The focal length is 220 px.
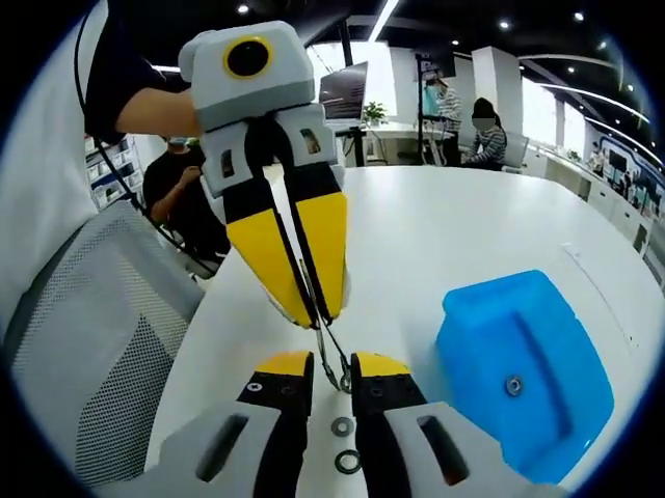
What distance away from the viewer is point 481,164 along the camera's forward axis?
5.100 feet

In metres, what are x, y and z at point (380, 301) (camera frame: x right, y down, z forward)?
(0.046, 0.047, 0.206)

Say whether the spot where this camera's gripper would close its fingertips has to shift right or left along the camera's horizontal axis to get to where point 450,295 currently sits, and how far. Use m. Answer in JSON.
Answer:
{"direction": "right", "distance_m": 0.077}

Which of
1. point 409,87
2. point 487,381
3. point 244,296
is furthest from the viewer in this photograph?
point 409,87

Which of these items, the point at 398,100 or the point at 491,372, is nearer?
the point at 491,372

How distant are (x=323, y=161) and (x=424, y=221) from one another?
272 millimetres

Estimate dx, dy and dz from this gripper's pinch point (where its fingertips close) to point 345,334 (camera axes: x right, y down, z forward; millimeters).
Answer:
(6, 9, 54)

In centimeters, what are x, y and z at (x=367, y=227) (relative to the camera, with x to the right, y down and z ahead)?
(5.0, -3.7, 32.2)

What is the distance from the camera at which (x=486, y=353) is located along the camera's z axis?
13.8 centimetres

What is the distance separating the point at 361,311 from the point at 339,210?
13.7cm

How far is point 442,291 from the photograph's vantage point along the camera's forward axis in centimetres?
20.6

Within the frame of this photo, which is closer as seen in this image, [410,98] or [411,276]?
[411,276]

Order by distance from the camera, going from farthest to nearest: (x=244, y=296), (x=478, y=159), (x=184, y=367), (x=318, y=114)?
(x=478, y=159) → (x=244, y=296) → (x=184, y=367) → (x=318, y=114)

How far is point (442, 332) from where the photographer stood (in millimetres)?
146

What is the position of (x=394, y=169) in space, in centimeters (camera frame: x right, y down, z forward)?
(17.1, -23.7, 57.5)

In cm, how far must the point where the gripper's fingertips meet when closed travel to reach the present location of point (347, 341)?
5.0

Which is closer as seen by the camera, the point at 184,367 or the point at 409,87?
the point at 184,367

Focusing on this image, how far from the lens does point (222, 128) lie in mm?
109

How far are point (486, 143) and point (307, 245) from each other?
2.242 m

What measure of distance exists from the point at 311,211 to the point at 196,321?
0.662ft

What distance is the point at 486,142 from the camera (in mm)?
1474

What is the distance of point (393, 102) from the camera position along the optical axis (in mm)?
3322

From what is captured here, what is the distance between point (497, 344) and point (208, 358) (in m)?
0.260

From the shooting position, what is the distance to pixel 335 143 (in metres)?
0.104

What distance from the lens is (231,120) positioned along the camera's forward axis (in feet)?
0.356

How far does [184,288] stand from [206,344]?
8.5cm

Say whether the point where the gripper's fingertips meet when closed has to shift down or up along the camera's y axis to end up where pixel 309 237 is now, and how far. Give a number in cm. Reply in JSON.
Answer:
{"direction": "up", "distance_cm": 6.8}
